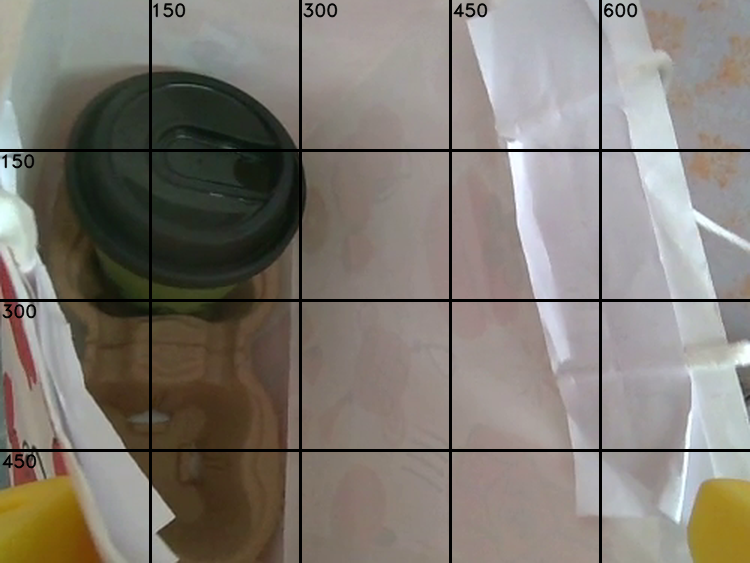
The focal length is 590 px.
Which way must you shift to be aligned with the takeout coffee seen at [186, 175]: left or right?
left

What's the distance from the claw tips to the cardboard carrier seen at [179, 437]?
22.0 centimeters

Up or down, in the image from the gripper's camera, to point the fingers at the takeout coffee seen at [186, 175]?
up

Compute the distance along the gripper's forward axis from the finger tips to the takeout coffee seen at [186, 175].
13.9 centimeters

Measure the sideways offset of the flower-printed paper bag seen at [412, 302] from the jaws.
right: 0.5 centimeters

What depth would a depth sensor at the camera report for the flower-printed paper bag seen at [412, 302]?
22.3 centimeters

